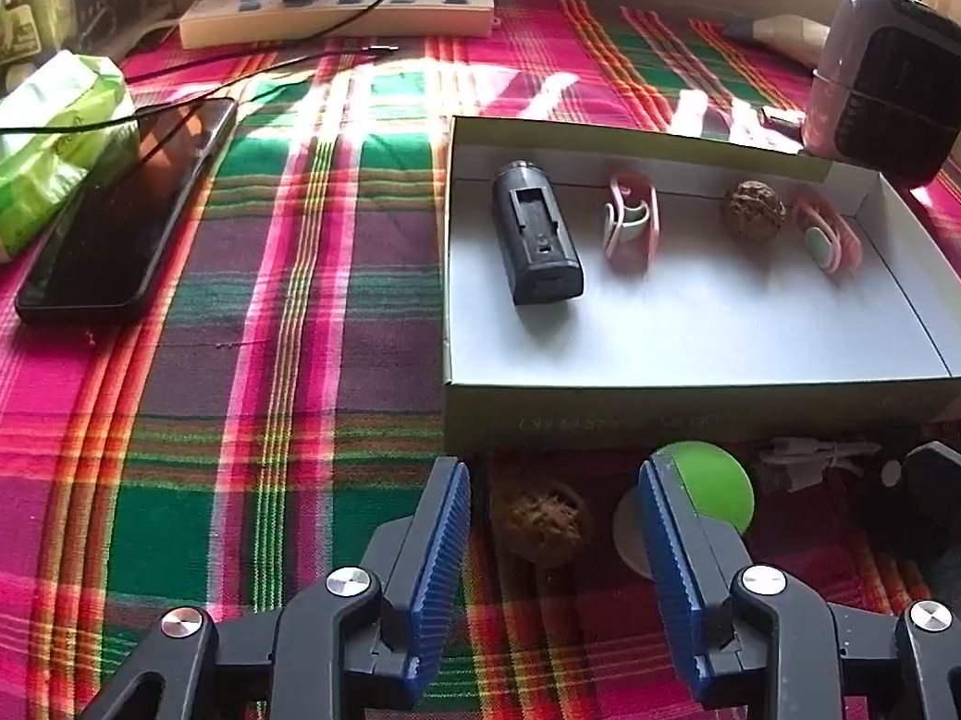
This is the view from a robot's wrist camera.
Query: Seen from the camera, does the brown walnut appear farther or closer than the small heater?
Result: closer
Query: Which way does the phone need to move relative to the camera to reach the brown walnut, farther or closer?
Result: closer
Query: To reach the brown walnut, which vertical direction in the picture must the phone travel?
Result: down
Query: Relative to the phone, tell me if the shallow white box at pixel x=693, y=388 is right or left in the image.
Result: right
